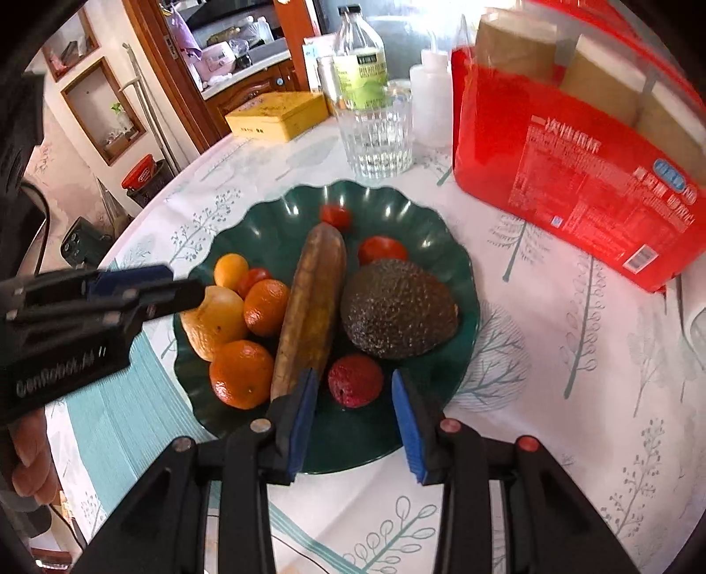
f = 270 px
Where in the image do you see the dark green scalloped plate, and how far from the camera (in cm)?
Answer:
(433, 221), 20.1 cm
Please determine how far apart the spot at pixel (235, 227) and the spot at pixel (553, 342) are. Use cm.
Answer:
29.9
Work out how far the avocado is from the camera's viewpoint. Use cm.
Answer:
13.9
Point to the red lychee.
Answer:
(355, 380)
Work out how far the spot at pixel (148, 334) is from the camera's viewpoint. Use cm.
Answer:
23.0
